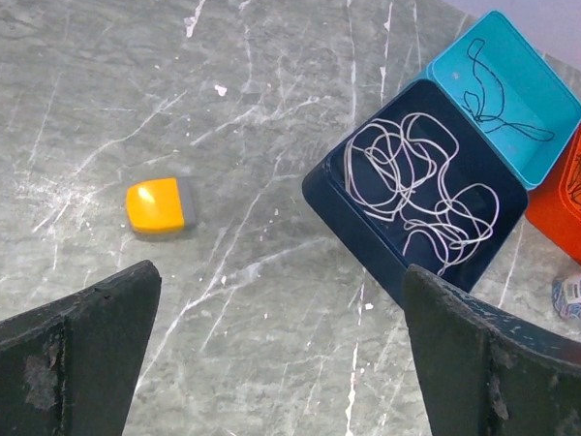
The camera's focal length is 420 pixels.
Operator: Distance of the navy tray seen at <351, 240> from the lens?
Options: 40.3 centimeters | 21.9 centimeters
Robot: 40.3 centimeters
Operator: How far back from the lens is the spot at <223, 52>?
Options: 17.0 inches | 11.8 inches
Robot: 17.0 inches
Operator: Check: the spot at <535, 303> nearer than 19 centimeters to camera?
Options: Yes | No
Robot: No
